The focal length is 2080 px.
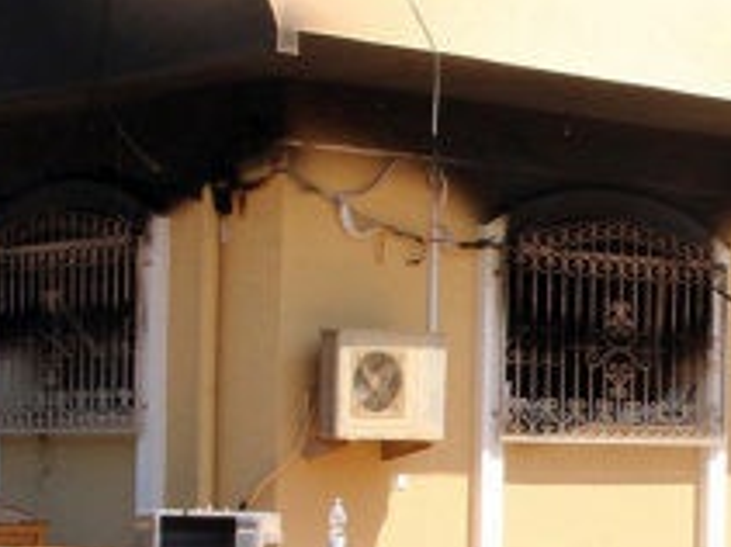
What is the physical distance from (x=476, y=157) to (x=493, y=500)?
7.21ft

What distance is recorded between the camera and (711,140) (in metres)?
14.1

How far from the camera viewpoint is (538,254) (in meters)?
13.5

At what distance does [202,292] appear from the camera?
13.2m

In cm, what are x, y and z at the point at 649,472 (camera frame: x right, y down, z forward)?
(190, 134, 1389)

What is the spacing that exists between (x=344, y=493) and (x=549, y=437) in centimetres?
144

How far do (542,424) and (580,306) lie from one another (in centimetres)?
83

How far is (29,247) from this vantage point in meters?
14.7

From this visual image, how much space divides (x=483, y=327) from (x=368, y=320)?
0.81m

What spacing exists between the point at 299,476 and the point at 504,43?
291 cm

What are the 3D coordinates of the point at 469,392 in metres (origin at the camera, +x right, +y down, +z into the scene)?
(0.66, 0.76, 13.34)

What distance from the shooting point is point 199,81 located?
13.0 metres

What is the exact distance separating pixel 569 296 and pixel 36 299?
12.0ft

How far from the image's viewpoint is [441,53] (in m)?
11.8

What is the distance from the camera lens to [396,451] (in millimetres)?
13068

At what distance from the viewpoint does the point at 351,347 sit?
1247 cm

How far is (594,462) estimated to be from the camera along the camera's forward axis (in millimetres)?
13732

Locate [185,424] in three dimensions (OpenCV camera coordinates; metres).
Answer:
(-1.12, 0.95, 13.35)
